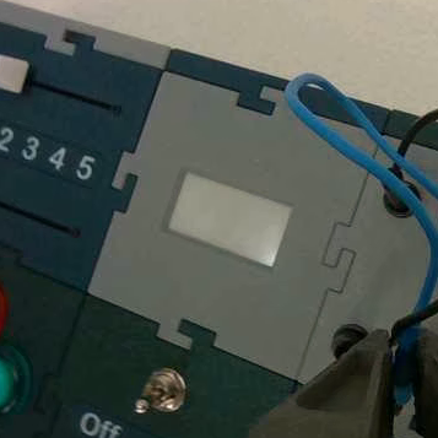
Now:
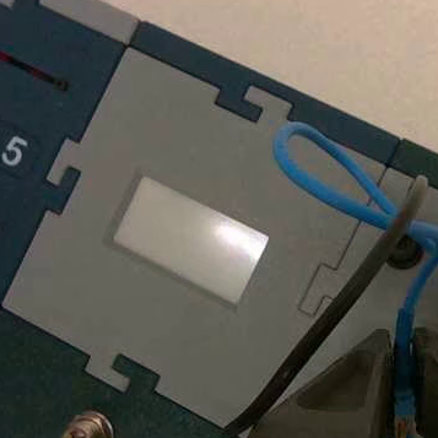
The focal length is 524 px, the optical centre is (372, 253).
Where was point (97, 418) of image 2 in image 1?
[170, 373]
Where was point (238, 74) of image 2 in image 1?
[253, 78]
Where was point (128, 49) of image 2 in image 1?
[164, 73]
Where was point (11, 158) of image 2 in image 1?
[84, 174]
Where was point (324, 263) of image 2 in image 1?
[339, 221]
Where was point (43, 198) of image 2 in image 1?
[111, 201]
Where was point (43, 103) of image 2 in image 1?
[103, 126]
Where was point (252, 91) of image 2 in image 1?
[265, 90]
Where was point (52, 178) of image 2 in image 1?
[116, 185]
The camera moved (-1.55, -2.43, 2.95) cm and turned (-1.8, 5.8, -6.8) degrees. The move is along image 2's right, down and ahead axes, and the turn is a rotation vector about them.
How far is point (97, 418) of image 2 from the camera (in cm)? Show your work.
In image 1: (170, 373)
Lens distortion: small
Without the rotation = (170, 373) rotated by (1.8, -5.8, 6.8) degrees = (95, 332)
Parallax in y = 332 - 418 = -86 px
Pixels from centre = 332 - 253 = 79 px
Depth = (focal length * move down - pixels from centre * move ahead) / parallax = (524 * (-2.43) - 79 * 2.95) / (-86) = (-1273.32 - 233.05) / (-86) = -1506.37 / (-86) = 17.5 cm
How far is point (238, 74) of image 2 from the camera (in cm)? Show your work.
In image 1: (253, 78)
Lens distortion: small
Without the rotation = (253, 78) rotated by (1.8, -5.8, 6.8) degrees = (218, 38)
Parallax in y = 38 - 74 = -36 px
Pixels from centre = 38 - 253 = -215 px
Depth = (focal length * move down - pixels from centre * move ahead) / parallax = (524 * (-2.43) - (-215) * 2.95) / (-36) = (-1273.32 - (-634.25)) / (-36) = -639.07 / (-36) = 17.8 cm
